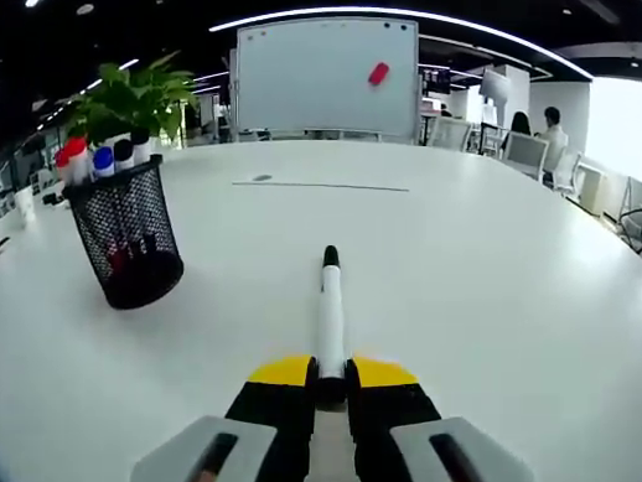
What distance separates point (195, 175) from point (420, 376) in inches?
22.62

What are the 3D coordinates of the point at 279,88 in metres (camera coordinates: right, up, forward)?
(-0.203, 0.747, 1.113)

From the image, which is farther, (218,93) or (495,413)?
(218,93)

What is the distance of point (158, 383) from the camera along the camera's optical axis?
0.352 feet

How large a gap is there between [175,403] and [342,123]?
1.241m

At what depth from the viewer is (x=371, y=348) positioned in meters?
0.136

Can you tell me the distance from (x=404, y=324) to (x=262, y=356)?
0.088 meters

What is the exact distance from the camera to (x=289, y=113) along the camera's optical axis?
116.7 centimetres

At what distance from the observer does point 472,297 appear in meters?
0.169

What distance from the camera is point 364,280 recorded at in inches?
7.60

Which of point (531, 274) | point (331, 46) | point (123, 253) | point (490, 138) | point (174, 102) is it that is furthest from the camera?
point (490, 138)

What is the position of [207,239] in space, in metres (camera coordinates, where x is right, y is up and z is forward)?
(-0.118, 0.001, 0.255)

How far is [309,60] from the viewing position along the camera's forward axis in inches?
40.32

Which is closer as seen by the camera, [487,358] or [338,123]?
[487,358]

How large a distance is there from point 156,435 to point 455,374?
156mm

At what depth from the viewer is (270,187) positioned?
408mm

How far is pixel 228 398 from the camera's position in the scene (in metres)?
0.107

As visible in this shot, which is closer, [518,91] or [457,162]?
[457,162]

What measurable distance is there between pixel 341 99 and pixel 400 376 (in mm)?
1236

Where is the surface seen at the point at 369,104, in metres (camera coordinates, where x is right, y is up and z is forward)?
(0.226, 0.631, 1.077)

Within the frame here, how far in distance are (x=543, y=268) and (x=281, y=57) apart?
4.317 feet

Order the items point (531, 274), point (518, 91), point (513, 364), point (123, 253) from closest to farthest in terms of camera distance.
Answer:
point (513, 364) < point (123, 253) < point (531, 274) < point (518, 91)

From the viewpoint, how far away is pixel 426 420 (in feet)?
0.198
